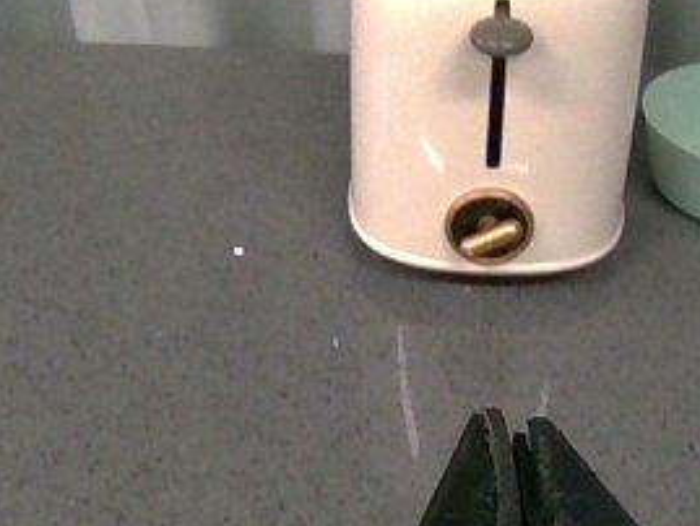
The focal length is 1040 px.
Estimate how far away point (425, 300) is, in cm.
49.1
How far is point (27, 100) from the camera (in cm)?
66.4
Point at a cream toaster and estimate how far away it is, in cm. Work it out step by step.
Position in the image: (495, 61)
Endpoints: (351, 48), (640, 52)
Size in the image = sqrt((640 - 351)^2 + (52 - 48)^2) = 289 px
Actual size: about 12.3 cm
Distance = focal length * actual size / size in the image = 1040 * 12.3 / 289 = 44.3 cm
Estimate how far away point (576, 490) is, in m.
0.09
